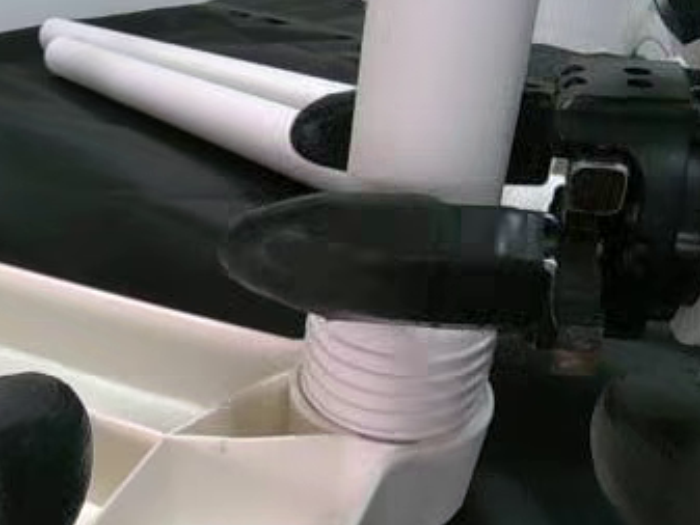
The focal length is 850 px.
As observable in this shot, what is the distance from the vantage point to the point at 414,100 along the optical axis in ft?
0.606

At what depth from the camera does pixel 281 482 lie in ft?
0.651

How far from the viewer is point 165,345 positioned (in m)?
0.251

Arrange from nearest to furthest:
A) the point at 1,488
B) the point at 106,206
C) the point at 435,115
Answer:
the point at 1,488 → the point at 435,115 → the point at 106,206

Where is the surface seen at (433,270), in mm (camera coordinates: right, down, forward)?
(17, 2, 178)

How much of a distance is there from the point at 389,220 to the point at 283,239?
2.3 cm

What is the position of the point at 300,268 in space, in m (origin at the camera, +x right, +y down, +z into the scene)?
(-0.011, 0.001, 0.183)

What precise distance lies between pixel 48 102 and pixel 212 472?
0.345 meters

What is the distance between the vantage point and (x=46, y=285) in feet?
0.848

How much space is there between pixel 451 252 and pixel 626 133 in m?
0.052

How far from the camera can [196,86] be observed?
43.9 cm

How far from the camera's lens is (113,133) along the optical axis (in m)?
0.441

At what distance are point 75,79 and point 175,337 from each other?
0.297m

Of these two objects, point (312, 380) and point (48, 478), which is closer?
point (48, 478)

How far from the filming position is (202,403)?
0.253m

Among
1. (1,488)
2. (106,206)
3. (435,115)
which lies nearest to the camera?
(1,488)

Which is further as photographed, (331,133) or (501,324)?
(331,133)

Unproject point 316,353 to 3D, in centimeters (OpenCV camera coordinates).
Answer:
(-0.8, 2.3, 20.8)

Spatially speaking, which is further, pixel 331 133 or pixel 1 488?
pixel 331 133

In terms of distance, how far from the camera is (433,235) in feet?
0.582

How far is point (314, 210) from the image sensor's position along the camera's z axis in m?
0.183

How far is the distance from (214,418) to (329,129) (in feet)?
0.280
